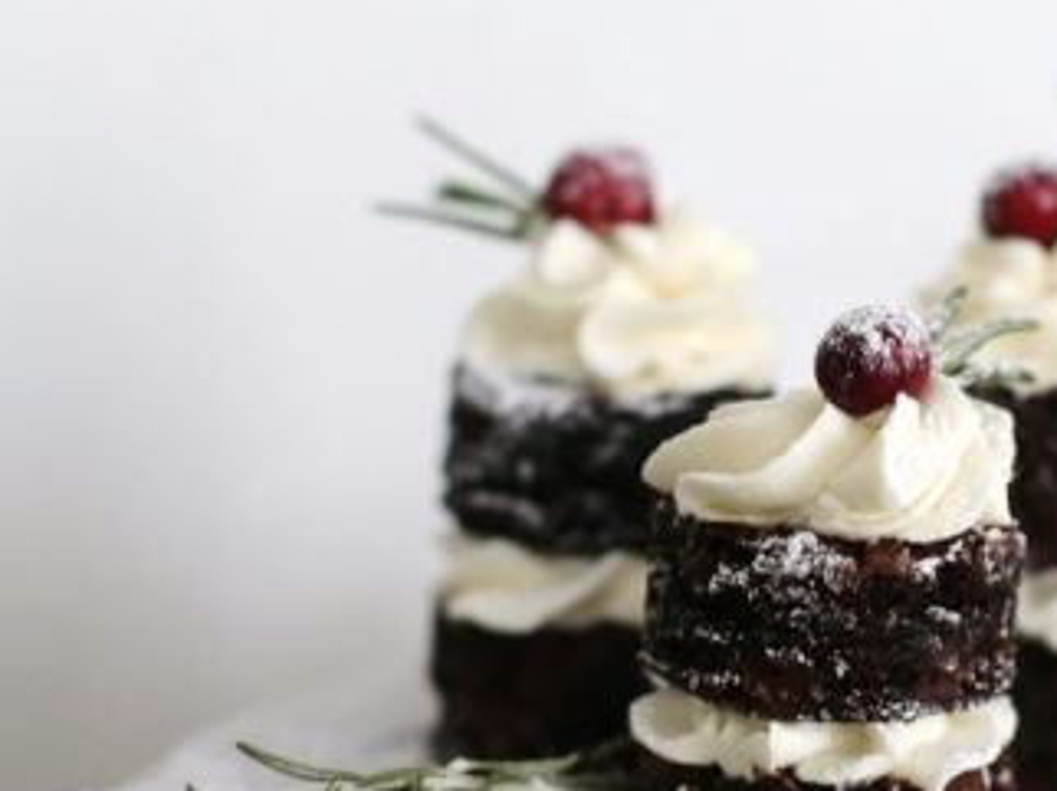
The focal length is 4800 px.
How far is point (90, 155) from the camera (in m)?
0.796
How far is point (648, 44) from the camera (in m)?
0.830
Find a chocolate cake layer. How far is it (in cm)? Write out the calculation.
Location: (828, 618)
Opposite edges: (648, 608), (1012, 631)
Span in pixels = sqrt((1012 - 648)^2 + (631 - 608)^2) = 365 px
Physical span ≈ 4.8 cm
Depth = focal length * physical span / span in pixels = 4800 * 4.8 / 365 = 63.1 cm
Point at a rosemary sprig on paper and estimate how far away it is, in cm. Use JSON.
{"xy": [421, 786], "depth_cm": 65.2}
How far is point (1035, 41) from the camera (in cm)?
85.1
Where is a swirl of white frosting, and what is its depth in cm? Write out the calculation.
Location: (825, 743)
Opposite edges: (631, 733), (1006, 749)
Span in pixels = sqrt((1006 - 631)^2 + (749 - 733)^2) = 375 px
Physical span ≈ 5.0 cm
Depth = focal length * physical span / span in pixels = 4800 * 5.0 / 375 = 64.0 cm
